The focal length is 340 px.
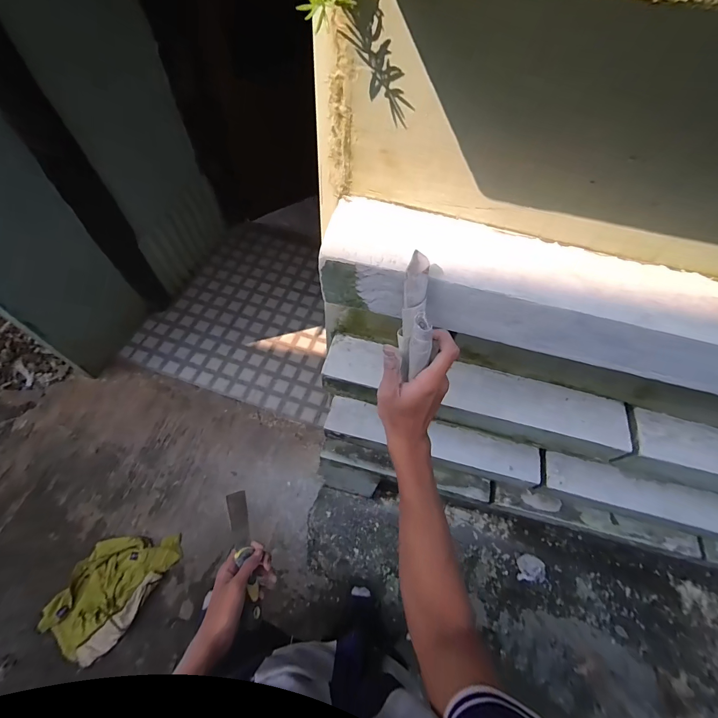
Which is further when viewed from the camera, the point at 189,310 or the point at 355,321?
the point at 189,310

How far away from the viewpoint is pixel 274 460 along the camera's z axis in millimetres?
1571

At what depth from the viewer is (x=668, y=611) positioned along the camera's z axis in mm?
1271

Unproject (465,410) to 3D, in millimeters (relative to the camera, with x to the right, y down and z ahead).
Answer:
(197, 95, 621)

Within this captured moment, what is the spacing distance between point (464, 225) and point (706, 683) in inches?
72.90

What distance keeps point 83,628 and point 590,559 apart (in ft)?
6.293

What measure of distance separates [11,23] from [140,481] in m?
1.613

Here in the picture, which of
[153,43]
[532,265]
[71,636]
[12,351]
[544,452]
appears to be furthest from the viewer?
[12,351]

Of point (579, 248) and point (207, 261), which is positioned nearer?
point (579, 248)

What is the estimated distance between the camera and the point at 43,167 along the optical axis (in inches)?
51.58

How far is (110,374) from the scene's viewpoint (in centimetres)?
170.9

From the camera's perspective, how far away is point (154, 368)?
1.741 meters

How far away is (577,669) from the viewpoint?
119.8cm

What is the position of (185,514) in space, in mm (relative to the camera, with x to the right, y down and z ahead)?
(-739, 661, 1426)

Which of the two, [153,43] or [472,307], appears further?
[153,43]

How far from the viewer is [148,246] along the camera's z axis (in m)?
1.783

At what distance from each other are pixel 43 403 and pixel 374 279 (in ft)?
6.707

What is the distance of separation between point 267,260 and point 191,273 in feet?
1.697

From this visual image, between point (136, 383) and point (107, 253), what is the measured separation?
0.664 meters

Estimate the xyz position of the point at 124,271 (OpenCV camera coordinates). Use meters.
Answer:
(-1.229, -0.462, 1.762)

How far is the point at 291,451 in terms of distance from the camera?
63.05 inches

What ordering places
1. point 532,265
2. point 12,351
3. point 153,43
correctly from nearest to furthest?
1. point 532,265
2. point 153,43
3. point 12,351

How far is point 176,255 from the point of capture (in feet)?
6.387
